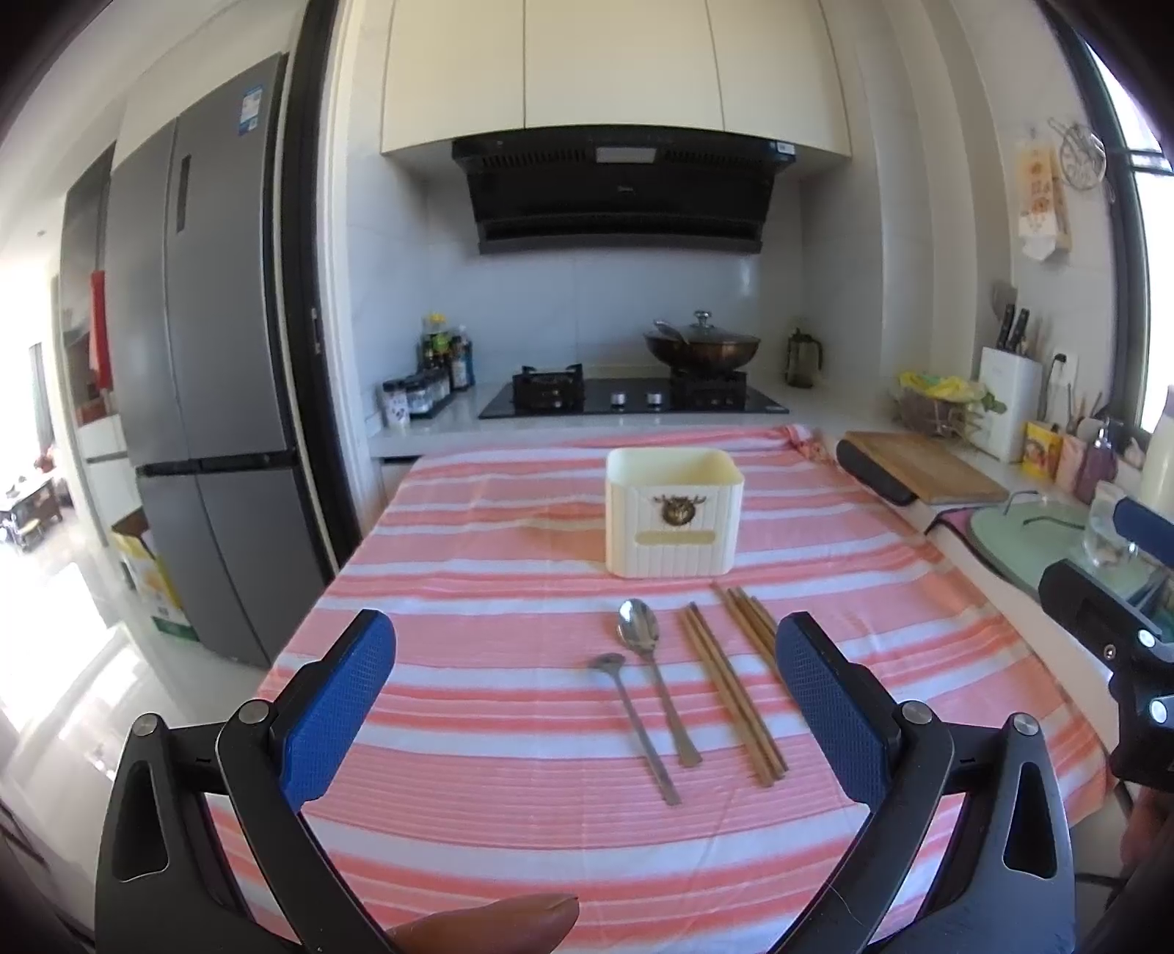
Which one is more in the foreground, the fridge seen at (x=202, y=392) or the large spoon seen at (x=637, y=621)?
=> large spoon
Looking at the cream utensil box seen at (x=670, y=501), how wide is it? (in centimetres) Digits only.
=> 15.6
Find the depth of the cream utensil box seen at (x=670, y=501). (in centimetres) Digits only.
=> 49.5
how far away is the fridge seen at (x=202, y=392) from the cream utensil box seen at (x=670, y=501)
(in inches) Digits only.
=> 45.6
